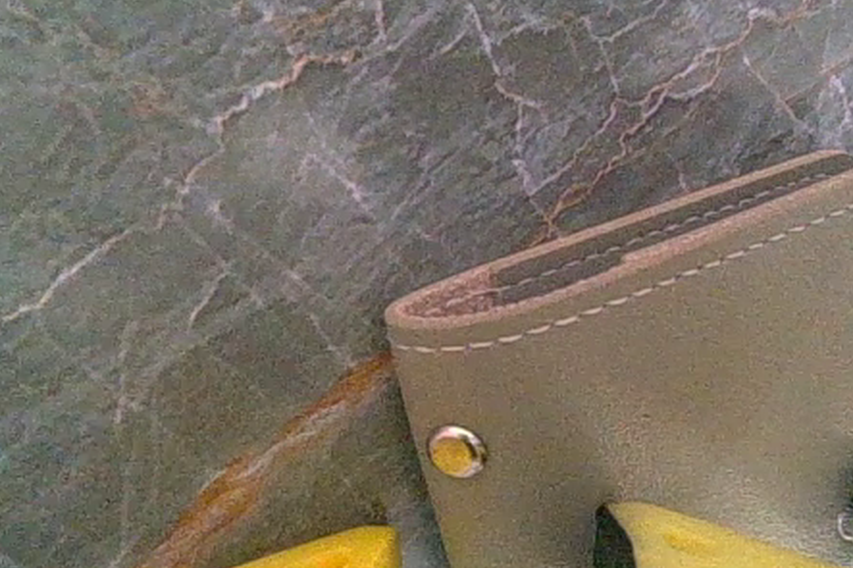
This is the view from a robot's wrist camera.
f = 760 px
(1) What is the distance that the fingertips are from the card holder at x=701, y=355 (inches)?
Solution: 1.3 in.
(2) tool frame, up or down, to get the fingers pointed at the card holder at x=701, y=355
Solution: Up.
